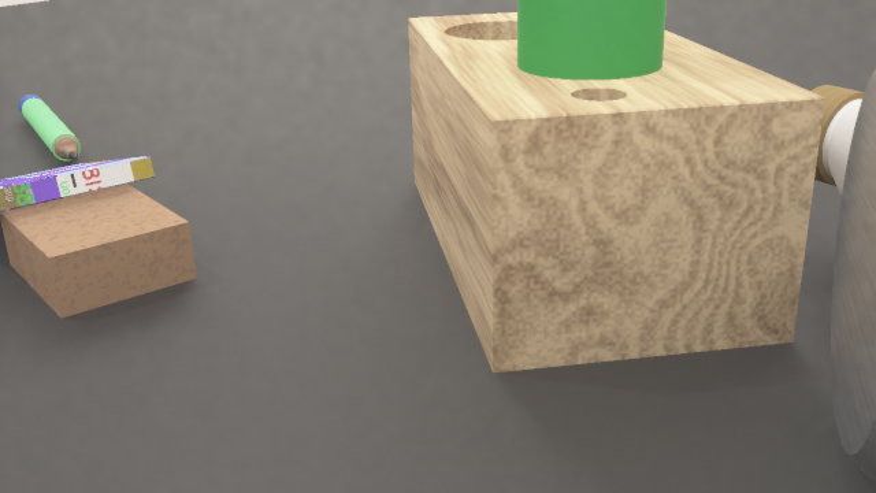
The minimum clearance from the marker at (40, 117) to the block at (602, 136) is 14.7 centimeters.
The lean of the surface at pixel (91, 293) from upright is 0°.
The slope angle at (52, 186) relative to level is 75°.
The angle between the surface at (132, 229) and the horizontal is 1°.
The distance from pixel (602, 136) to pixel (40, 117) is 32.7 centimeters.
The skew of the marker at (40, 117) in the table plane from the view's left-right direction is 59°.
